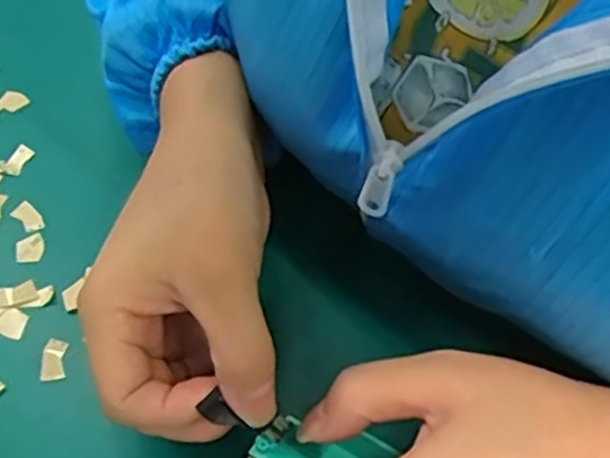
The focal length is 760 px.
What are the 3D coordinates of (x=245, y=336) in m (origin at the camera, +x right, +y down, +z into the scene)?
(-0.022, 0.038, 0.264)

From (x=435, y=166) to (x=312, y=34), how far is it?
6.2cm

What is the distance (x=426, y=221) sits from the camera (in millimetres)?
280

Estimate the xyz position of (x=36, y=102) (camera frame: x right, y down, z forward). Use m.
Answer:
(-0.159, -0.075, 0.431)

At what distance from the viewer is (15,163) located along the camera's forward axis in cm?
40.3

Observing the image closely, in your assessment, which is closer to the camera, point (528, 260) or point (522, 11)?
point (522, 11)

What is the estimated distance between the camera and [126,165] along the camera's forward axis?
15.95 inches

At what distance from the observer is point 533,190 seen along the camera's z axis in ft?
0.818

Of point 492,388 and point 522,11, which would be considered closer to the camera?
point 522,11

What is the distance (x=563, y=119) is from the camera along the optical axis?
0.766 ft

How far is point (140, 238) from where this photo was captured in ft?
0.922

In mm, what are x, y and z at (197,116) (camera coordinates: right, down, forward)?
(-44, -46, 306)

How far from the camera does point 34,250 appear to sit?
14.67 inches

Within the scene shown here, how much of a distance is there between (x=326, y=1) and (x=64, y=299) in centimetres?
19.5

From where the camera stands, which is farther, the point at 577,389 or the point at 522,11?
the point at 577,389

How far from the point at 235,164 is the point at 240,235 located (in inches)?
1.15

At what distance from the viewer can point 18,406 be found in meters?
0.328

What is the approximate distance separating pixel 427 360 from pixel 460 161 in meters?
0.072

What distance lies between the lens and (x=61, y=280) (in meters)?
0.365

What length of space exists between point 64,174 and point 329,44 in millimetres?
199

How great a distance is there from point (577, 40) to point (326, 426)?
6.12 inches
